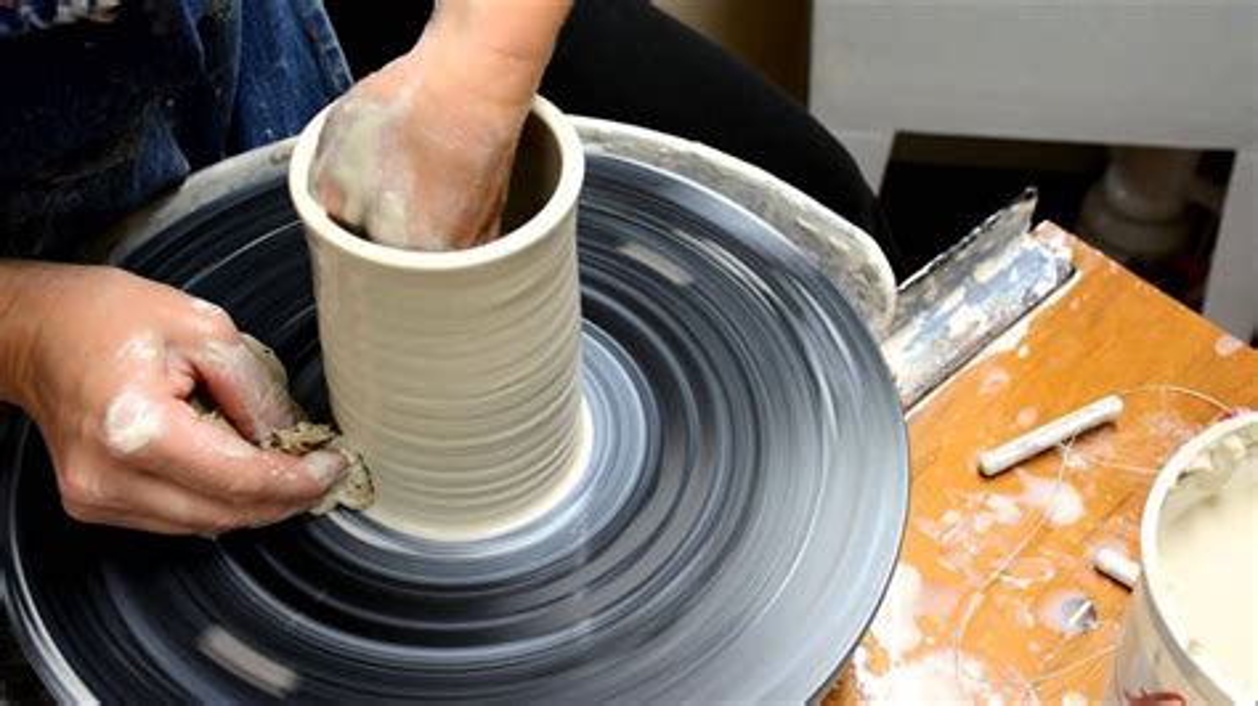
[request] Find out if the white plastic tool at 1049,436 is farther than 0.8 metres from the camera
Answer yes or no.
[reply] yes
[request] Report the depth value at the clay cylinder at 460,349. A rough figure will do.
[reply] 89 centimetres
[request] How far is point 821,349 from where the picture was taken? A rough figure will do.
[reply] 103 centimetres
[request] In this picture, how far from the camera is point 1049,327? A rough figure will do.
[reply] 119 centimetres
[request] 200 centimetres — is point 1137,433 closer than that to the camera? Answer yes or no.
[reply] yes
